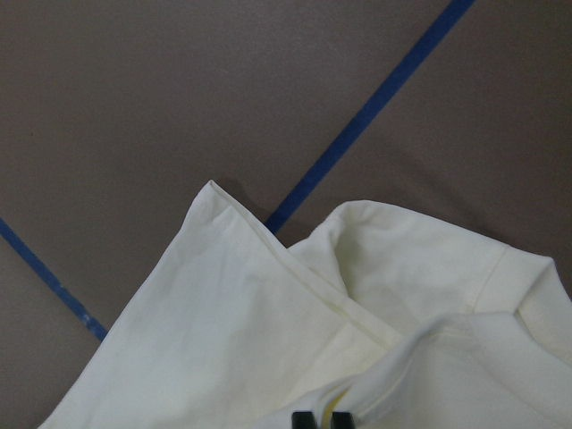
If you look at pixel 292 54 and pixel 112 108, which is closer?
pixel 292 54

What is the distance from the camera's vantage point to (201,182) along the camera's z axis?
0.277 m

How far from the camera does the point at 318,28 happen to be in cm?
25.5

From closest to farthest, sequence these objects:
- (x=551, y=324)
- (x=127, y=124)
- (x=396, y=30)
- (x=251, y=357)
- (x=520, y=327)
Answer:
1. (x=520, y=327)
2. (x=551, y=324)
3. (x=396, y=30)
4. (x=251, y=357)
5. (x=127, y=124)

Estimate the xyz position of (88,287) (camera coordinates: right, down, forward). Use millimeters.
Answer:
(-146, 55, 305)

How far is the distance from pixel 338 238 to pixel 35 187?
9.23 inches

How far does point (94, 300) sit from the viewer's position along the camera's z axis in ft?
0.996

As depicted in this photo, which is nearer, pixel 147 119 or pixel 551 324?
pixel 551 324

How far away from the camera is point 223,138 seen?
0.891ft

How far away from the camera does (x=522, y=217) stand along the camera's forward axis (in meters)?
0.228

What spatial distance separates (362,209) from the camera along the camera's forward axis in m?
0.245

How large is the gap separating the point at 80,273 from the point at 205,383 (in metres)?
0.123

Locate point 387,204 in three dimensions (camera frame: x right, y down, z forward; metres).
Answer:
(0.059, -0.005, 0.242)

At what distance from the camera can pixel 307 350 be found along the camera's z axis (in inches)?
10.15

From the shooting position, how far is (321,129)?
25.5 cm

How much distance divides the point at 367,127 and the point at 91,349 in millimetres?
253

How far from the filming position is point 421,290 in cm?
24.0

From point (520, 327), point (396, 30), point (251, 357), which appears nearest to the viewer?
point (520, 327)

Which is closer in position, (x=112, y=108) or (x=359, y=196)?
(x=359, y=196)

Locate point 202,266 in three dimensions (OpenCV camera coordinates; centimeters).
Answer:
(-5.6, 3.6, 27.5)

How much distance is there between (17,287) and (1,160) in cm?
10.0

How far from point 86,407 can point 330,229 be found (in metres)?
0.230

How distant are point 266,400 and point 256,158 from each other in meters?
0.157
